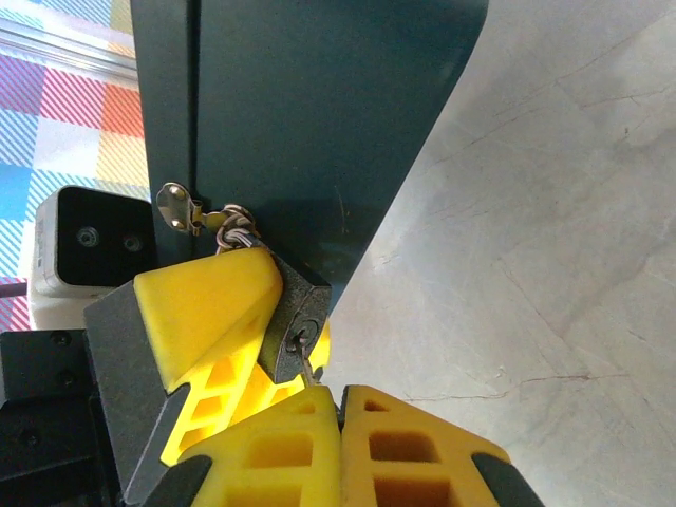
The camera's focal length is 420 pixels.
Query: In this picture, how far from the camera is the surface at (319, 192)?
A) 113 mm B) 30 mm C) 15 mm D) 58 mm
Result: A
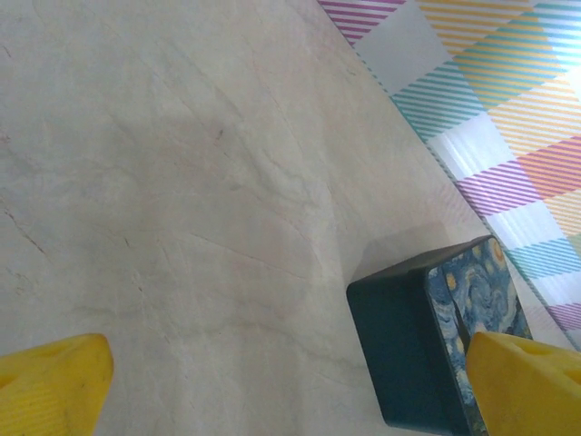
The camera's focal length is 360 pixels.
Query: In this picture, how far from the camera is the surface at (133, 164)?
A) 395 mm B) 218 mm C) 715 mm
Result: B
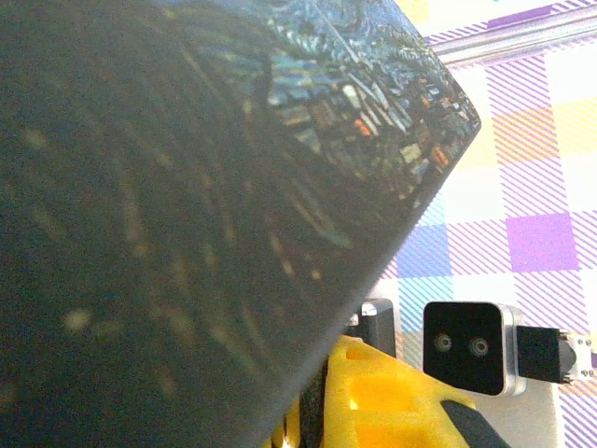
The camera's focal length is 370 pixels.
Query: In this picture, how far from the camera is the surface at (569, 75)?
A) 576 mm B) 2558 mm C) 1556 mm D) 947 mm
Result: A
